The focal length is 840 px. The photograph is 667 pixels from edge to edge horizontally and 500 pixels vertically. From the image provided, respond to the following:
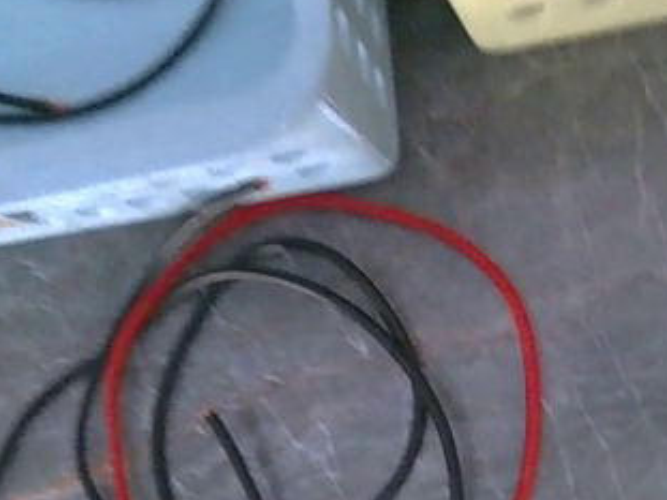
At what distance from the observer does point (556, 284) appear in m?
0.195

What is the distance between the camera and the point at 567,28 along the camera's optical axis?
0.193 m

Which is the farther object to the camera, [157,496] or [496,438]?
[157,496]

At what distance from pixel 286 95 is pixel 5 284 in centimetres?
14.7

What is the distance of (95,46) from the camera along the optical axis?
24.2 cm

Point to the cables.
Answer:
(286, 477)

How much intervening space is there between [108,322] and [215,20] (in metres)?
0.086

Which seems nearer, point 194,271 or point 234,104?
point 234,104

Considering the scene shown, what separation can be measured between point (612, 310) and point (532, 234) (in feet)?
0.083

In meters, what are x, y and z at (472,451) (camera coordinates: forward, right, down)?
(0.195, 0.033, 0.048)

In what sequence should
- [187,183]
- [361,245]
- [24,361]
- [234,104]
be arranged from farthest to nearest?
[24,361] > [361,245] > [187,183] > [234,104]

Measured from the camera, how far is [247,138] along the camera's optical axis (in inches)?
5.19

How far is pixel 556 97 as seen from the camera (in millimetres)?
201

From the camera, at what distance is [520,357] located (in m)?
0.195

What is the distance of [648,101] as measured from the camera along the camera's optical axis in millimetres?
194

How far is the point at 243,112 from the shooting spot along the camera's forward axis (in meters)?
0.133

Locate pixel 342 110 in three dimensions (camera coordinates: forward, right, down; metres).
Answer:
(0.149, 0.002, -0.024)

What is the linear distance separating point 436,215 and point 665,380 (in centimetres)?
6.6
